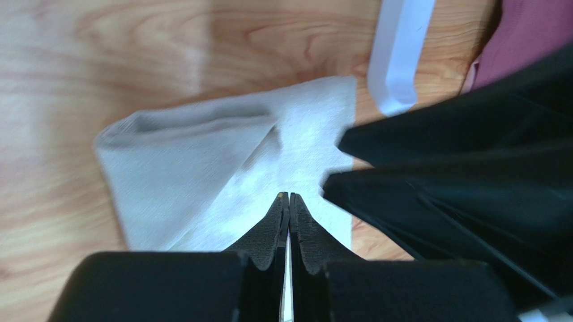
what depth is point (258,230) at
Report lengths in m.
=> 0.094 m
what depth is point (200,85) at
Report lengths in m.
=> 0.156 m
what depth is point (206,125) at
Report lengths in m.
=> 0.156 m
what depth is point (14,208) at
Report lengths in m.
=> 0.136 m
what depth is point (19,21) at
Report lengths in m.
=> 0.111 m
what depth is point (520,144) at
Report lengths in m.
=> 0.113 m
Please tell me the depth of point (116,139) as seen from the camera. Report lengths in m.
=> 0.136 m
